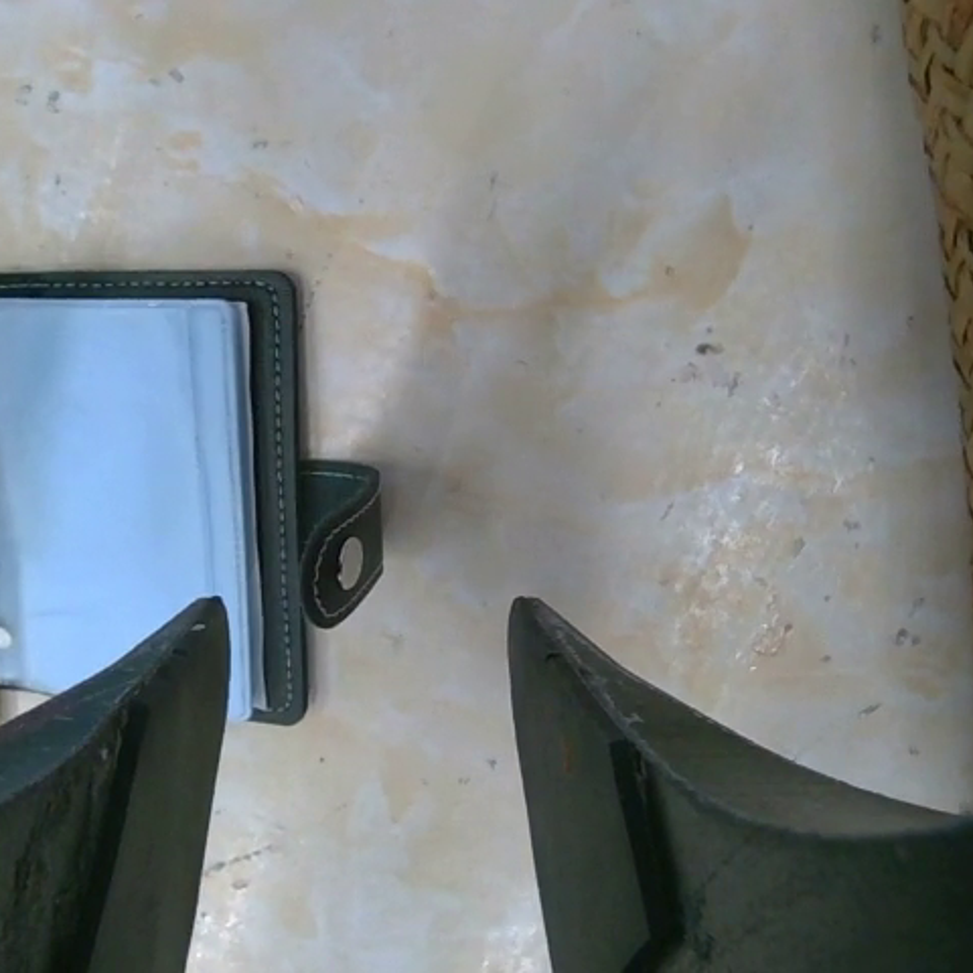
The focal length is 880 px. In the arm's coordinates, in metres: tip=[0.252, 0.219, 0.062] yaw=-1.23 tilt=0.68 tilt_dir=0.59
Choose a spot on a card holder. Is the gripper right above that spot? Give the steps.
Card holder: at (317, 495)
Going straight down, the gripper lands at: (415, 540)
Gap right in the picture: about -0.022 m
Gap up in the picture: about 0.010 m
Picture right, in the arm's axes = (cos(yaw), sin(yaw)) = (cos(-1.23), sin(-1.23)) = (0.334, -0.942)
Picture up, in the arm's axes = (-sin(yaw), cos(yaw)) = (0.942, 0.334)
Move = gap right * picture right + gap up * picture up = -0.022 * (0.334, -0.942) + 0.010 * (0.942, 0.334) = (0.002, 0.024) m
Goal = tip + move = (0.252, 0.219) + (0.002, 0.024) = (0.254, 0.243) m
Length of the move = sqrt(0.002^2 + 0.024^2) = 0.024 m
Lined up (within 0.02 m)? 0.024 >= 0.02, so no
